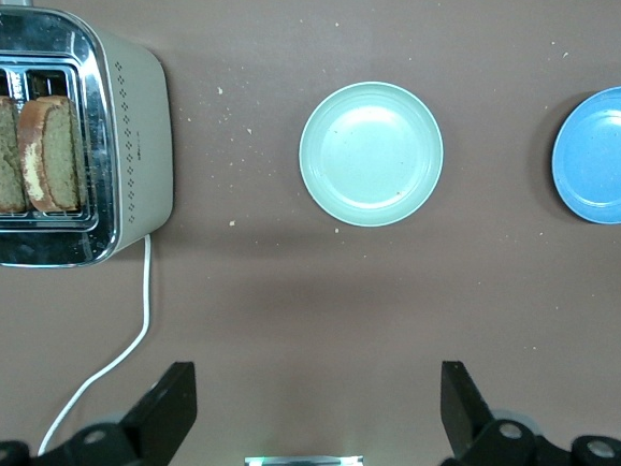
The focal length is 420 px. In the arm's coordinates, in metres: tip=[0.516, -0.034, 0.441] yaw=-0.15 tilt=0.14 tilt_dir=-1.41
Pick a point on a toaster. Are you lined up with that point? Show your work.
Toaster: pixel (53, 55)
Where the gripper would land: (325, 189)
Offset right in the picture ~ -0.244 m
Offset up in the picture ~ 0.158 m
Picture right, in the arm's axes = (cos(yaw), sin(yaw)) = (cos(-0.15), sin(-0.15)) = (0.989, -0.149)
Picture up, in the arm's axes = (-sin(yaw), cos(yaw)) = (0.149, 0.989)
Move = offset right * picture right + offset up * picture up = -0.244 * (0.989, -0.149) + 0.158 * (0.149, 0.989) = (-0.218, 0.193) m
Goal = tip + move = (0.516, -0.034) + (-0.218, 0.193) = (0.298, 0.159) m
Length of the move = sqrt((-0.218)**2 + 0.193**2) = 0.291 m
Lined up (within 0.02 m)? 0.291 >= 0.02, so no
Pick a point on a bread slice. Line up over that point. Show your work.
Bread slice: pixel (45, 125)
Where the gripper would land: (325, 189)
Offset right in the picture ~ -0.238 m
Offset up in the picture ~ 0.097 m
Picture right, in the arm's axes = (cos(yaw), sin(yaw)) = (cos(-0.15), sin(-0.15)) = (0.989, -0.149)
Picture up, in the arm's axes = (-sin(yaw), cos(yaw)) = (0.149, 0.989)
Move = offset right * picture right + offset up * picture up = -0.238 * (0.989, -0.149) + 0.097 * (0.149, 0.989) = (-0.221, 0.131) m
Goal = tip + move = (0.516, -0.034) + (-0.221, 0.131) = (0.295, 0.097) m
Length of the move = sqrt((-0.221)**2 + 0.131**2) = 0.257 m
Lined up before the move (within 0.02 m)? 0.257 >= 0.02, so no
